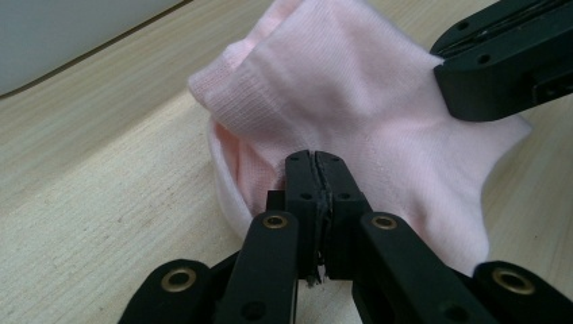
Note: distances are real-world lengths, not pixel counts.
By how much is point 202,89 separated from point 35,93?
0.295 ft

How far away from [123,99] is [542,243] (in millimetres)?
198

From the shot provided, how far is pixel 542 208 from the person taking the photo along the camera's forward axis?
13.9cm

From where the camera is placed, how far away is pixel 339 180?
0.081 meters

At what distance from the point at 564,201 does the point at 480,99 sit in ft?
0.381

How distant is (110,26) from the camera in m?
0.131

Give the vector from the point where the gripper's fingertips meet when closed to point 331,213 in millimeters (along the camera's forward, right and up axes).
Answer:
(-39, 2, -6)

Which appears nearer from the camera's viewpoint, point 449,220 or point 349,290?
point 449,220

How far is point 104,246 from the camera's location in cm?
10.3

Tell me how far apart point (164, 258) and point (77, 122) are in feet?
0.224

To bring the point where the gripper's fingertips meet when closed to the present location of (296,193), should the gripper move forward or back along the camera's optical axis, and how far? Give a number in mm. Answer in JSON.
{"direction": "back", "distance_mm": 38}

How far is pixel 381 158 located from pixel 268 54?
0.158 feet

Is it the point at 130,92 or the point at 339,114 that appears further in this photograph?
the point at 130,92

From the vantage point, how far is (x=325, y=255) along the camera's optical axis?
3.00 inches

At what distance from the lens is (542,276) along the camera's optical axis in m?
0.124

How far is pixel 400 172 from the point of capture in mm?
93

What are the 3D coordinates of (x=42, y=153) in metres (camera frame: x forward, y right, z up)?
(0.112, -0.094, 0.004)

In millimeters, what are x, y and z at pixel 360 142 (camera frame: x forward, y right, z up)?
(98, 25, 7)

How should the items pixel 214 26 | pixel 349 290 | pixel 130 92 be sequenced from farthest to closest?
pixel 214 26 > pixel 130 92 > pixel 349 290

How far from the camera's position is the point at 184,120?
0.128 m

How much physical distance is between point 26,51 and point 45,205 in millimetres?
60

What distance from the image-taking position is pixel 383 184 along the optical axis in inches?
3.69

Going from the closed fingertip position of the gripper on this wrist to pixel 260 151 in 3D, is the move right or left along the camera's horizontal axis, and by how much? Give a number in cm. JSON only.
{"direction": "left", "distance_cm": 1.8}

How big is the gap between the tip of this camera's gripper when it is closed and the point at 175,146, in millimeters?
59

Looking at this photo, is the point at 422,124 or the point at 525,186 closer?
the point at 422,124

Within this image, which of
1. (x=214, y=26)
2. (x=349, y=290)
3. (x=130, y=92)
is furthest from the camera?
(x=214, y=26)

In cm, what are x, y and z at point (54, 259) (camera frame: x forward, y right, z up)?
(9.8, -7.9, -3.3)
